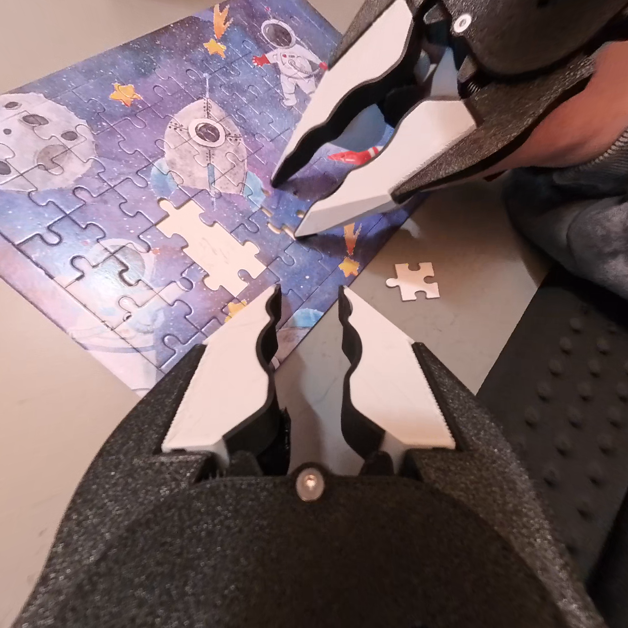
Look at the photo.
The estimated depth of pixel column 32, row 317 from the camera is 0.13m.
The range from the camera to pixel column 420, row 28 is 0.12m.
The distance from the camera to pixel column 626, row 160 comes out to 0.13m.
